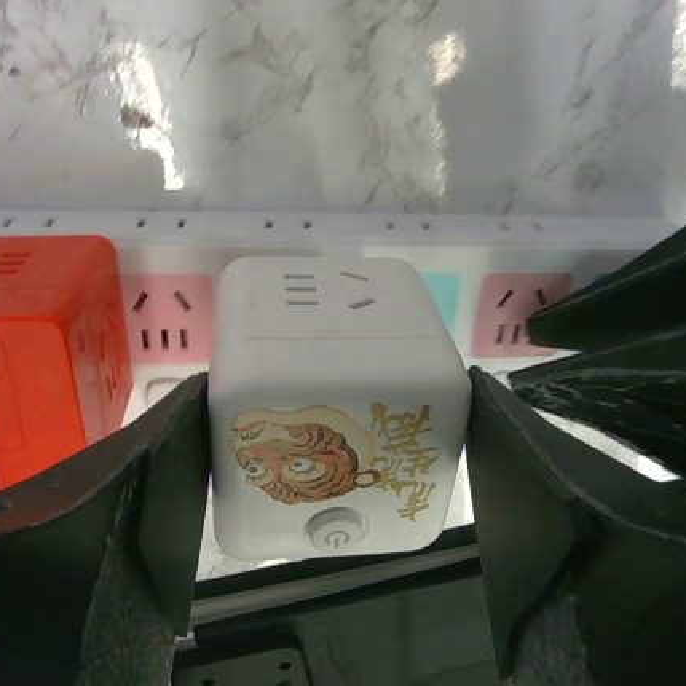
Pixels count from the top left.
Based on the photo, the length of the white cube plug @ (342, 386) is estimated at 0.075 m.
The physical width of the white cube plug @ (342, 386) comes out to 0.053 m.
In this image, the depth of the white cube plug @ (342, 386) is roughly 0.126 m.
